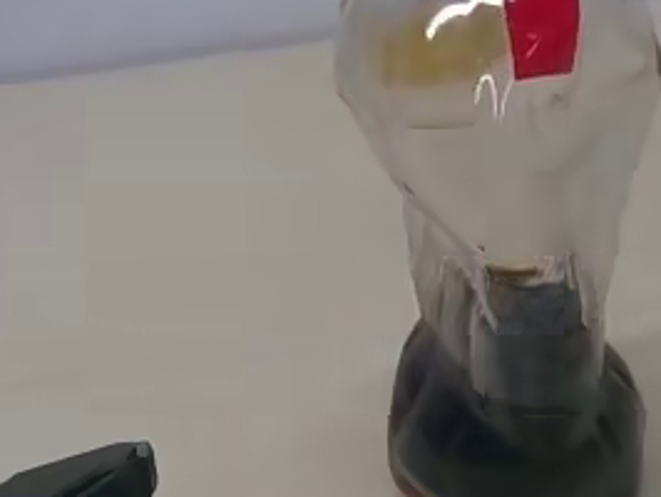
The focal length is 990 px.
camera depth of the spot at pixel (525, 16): 14.9 centimeters
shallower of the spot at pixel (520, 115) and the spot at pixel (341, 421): the spot at pixel (520, 115)
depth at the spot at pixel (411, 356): 20.9 centimeters
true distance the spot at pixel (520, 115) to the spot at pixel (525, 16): 1.5 centimeters
